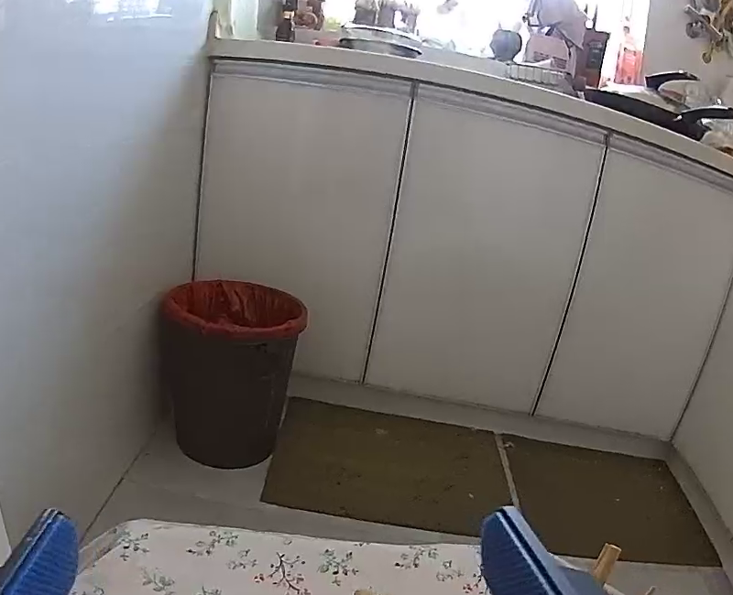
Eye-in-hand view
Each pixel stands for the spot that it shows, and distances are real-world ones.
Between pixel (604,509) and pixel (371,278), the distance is 0.71 m.
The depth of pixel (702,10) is 1.35 m.
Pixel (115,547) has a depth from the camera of 0.45 m.
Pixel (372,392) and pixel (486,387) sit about 0.26 m from each other.
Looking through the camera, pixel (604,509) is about 1.09 m away.
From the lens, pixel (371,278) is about 1.16 m away.
